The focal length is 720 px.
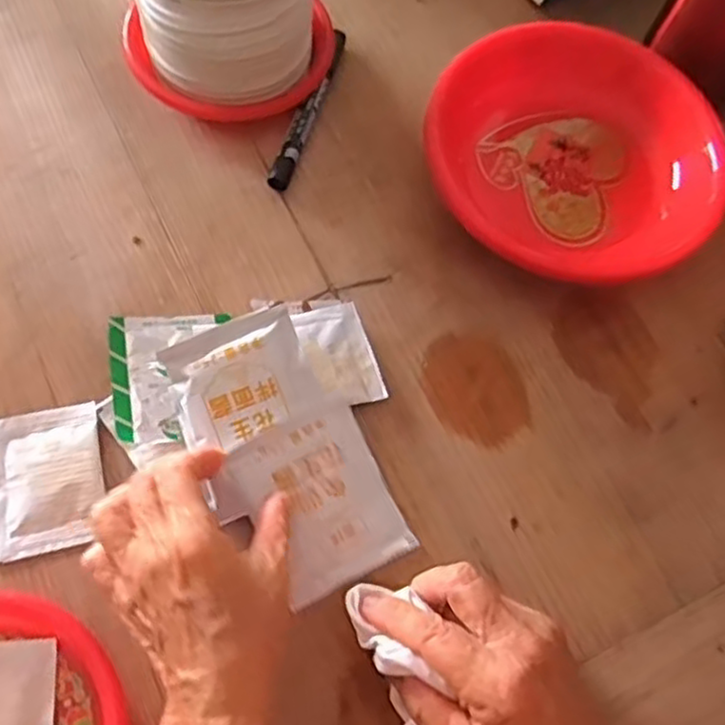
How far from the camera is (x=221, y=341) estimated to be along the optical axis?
40.3cm

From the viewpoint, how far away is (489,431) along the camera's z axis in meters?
0.438

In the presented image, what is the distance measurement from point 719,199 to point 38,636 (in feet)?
1.537

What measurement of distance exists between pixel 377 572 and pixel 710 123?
0.358 metres

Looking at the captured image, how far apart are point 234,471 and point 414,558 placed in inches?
4.40

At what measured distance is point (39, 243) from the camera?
0.442m

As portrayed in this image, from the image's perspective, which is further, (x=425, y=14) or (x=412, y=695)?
(x=425, y=14)

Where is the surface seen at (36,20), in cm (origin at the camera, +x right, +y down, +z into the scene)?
(-23.9, -25.1, 50.3)

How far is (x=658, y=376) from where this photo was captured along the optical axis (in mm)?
465

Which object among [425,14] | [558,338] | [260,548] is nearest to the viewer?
[260,548]

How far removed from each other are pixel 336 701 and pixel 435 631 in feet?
0.242

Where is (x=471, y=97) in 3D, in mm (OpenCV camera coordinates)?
(70, -172, 468)

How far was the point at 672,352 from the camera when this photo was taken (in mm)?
475

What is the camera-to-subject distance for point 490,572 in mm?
410

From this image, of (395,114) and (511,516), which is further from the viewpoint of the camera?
(395,114)

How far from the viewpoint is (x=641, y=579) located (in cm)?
42.1

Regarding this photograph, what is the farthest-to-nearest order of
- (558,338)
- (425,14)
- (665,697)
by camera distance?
(425,14) > (558,338) > (665,697)

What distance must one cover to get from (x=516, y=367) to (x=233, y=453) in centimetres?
18.5

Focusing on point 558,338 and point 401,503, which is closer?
point 401,503

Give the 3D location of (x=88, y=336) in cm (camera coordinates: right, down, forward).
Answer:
(-16.8, -1.6, 42.6)

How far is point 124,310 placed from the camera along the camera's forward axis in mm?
436

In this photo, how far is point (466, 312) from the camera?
461 mm

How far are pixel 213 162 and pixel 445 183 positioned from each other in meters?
0.158
